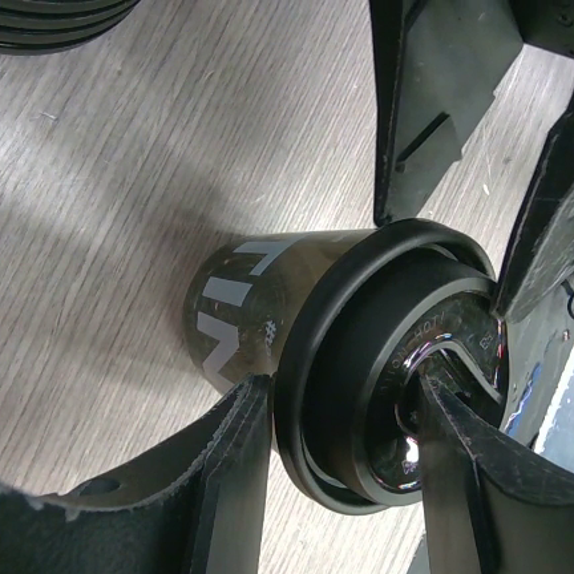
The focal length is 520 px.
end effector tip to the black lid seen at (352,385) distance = 1.0 in
